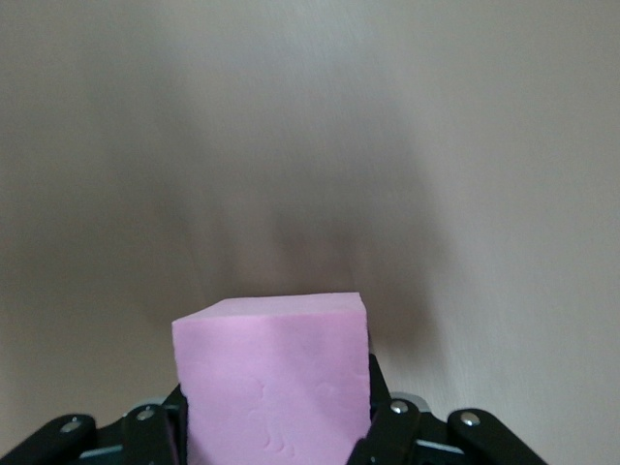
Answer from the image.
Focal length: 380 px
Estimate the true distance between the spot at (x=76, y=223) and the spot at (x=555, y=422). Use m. 0.252 m
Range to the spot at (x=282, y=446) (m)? 0.108 m
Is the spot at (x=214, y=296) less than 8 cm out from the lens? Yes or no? no
